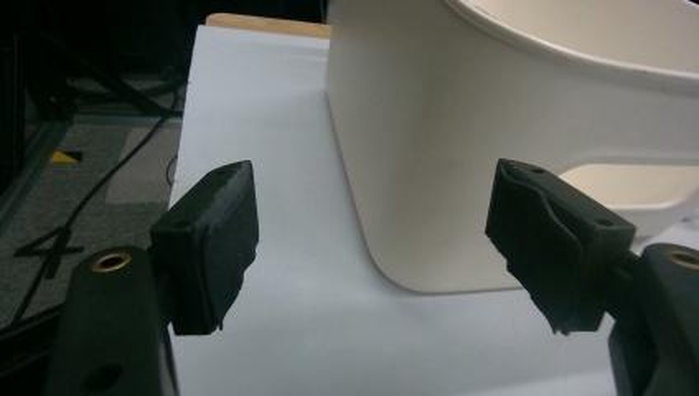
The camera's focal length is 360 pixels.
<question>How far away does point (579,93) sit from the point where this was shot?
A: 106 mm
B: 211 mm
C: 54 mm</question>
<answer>A</answer>
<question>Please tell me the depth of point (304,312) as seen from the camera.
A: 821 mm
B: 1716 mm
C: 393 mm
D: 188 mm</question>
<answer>D</answer>
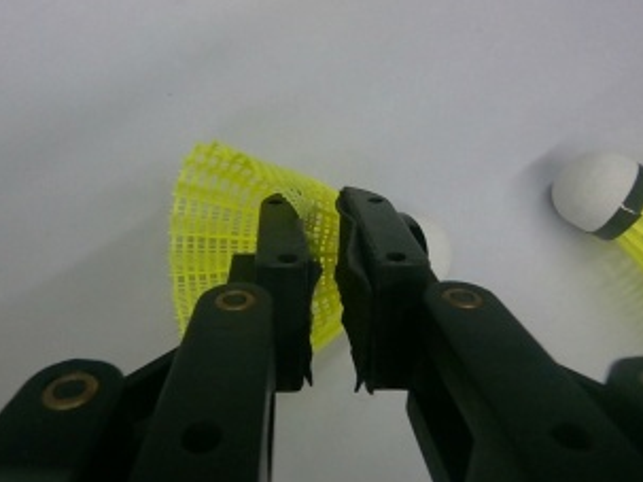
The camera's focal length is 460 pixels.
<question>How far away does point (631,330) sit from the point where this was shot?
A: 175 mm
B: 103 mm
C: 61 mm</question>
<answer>A</answer>
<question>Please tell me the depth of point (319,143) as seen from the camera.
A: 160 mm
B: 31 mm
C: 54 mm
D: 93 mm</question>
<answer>A</answer>
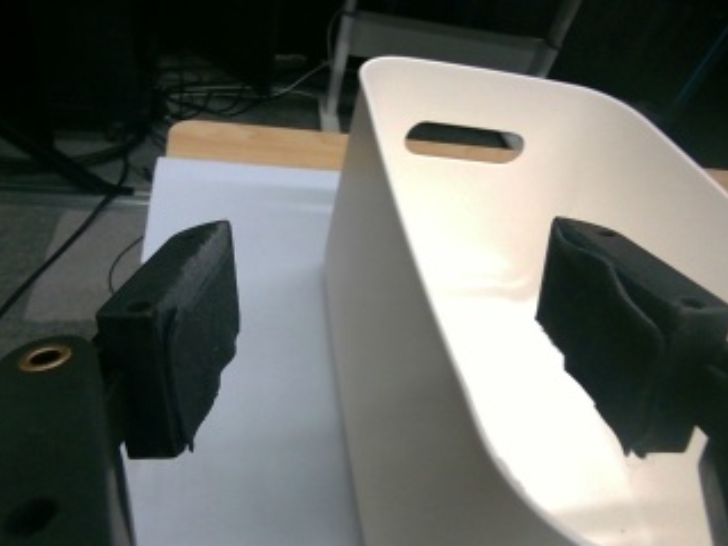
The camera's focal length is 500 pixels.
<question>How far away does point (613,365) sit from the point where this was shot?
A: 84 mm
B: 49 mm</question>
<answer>A</answer>
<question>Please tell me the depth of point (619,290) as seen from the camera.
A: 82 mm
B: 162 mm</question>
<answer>A</answer>
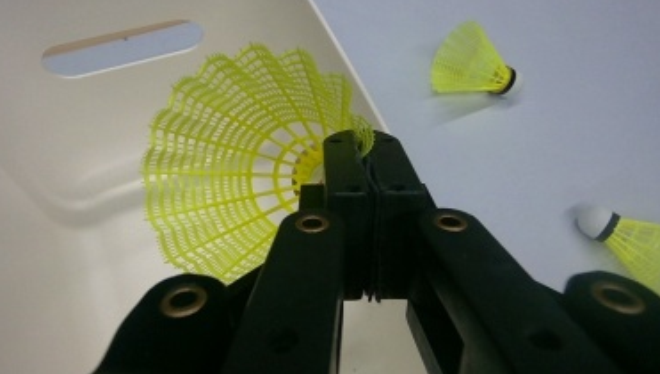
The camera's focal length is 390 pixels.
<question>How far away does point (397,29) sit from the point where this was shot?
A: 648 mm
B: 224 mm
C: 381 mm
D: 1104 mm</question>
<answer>C</answer>
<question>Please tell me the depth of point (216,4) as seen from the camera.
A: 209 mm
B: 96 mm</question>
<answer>A</answer>
